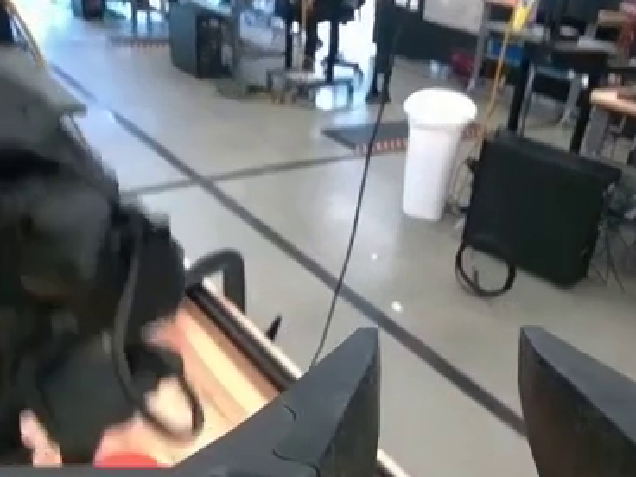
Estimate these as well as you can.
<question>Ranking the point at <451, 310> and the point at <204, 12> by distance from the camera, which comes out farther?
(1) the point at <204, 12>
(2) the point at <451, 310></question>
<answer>1</answer>
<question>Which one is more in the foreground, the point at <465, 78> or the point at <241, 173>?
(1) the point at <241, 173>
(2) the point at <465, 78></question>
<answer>1</answer>
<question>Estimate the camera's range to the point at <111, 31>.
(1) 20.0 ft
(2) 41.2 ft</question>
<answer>1</answer>
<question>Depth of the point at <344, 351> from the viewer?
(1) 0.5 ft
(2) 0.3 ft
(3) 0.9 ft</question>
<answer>2</answer>
